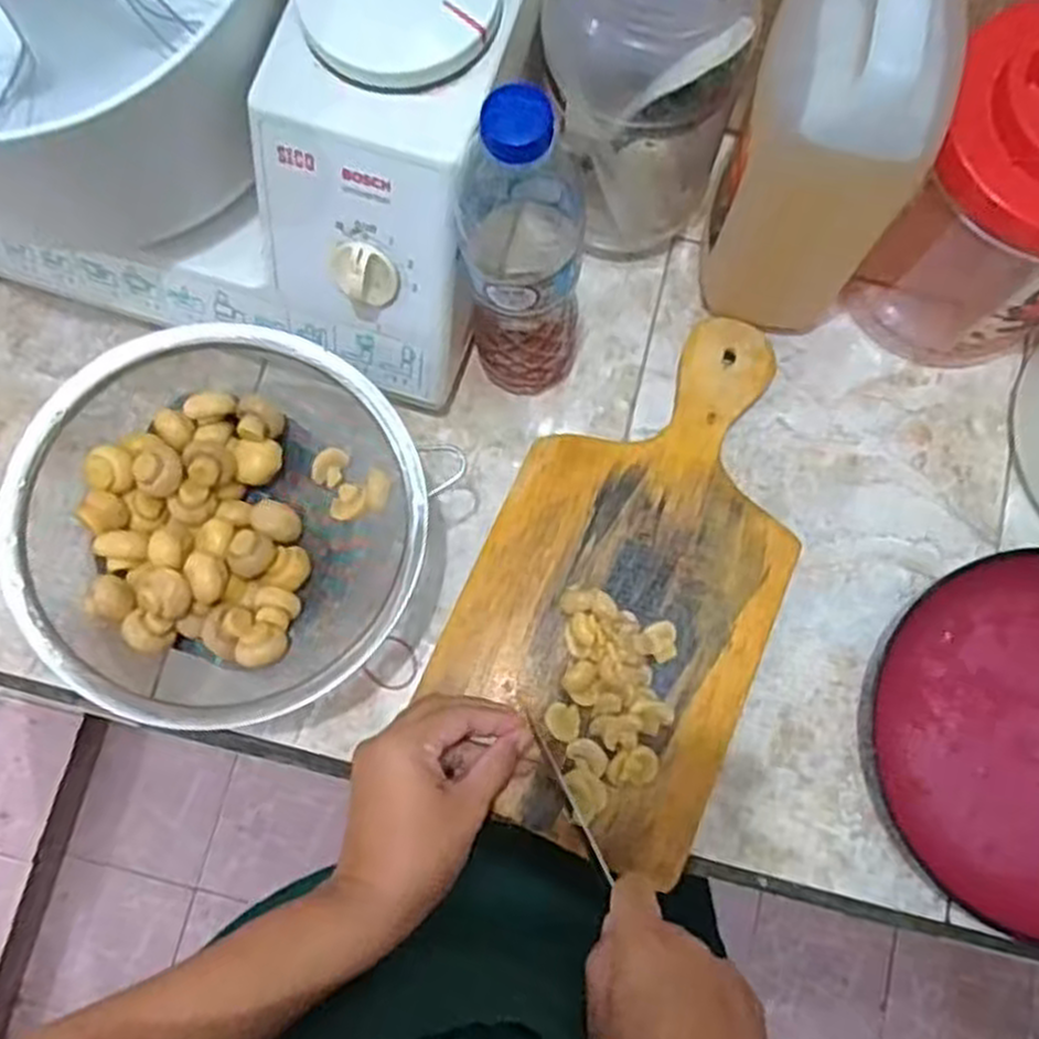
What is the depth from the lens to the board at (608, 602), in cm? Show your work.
Opposite edges: (741, 321), (536, 833)
Physical span across the view ≈ 34.3 cm
Span in pixels = √((741 - 536)² + (833 - 321)²) = 552 px
Focal length ≈ 860 px
Depth = focal length × physical span / span in pixels = 860 × 34.3 / 552 = 53.4 cm
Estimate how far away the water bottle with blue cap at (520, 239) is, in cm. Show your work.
Opposite edges: (520, 81), (520, 395)
Physical span across the view ≈ 17.2 cm
Span in pixels = 395 - 81 = 314 px
Depth = focal length × physical span / span in pixels = 860 × 17.2 / 314 = 47.1 cm
